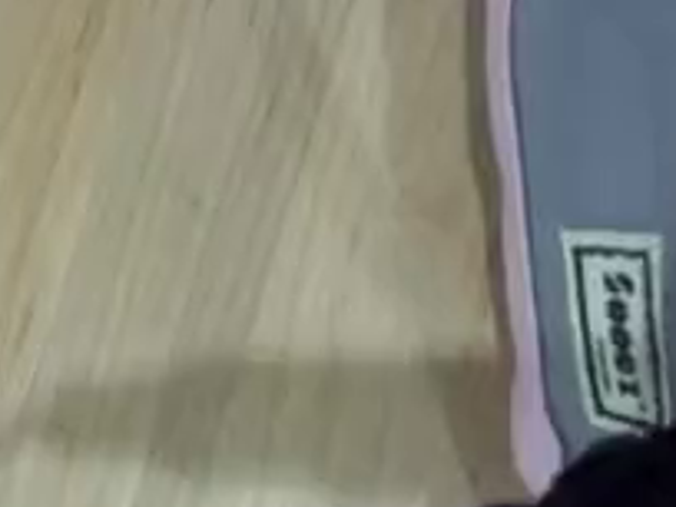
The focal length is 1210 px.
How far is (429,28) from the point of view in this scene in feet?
0.97

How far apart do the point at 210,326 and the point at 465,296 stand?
6.0cm

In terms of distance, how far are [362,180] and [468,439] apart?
0.07 metres

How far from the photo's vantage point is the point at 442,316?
0.28 meters

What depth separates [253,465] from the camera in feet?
0.91

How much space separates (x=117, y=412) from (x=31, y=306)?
3.3 cm

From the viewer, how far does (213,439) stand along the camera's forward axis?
28.1 centimetres

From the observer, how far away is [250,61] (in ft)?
0.98

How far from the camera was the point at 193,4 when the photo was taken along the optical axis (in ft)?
1.00

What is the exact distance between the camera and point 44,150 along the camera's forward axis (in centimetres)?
29.9

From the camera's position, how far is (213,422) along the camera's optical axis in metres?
0.28

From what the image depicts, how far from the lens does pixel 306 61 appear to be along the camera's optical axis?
29.8 centimetres

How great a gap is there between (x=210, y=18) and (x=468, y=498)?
13.1 cm

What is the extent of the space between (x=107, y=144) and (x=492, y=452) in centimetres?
11.7

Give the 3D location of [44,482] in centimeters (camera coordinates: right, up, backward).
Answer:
(-6.7, -5.3, -28.2)

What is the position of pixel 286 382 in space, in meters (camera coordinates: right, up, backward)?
(-0.012, -0.030, -0.282)

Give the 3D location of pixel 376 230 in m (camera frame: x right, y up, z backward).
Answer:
(0.009, 0.005, -0.288)
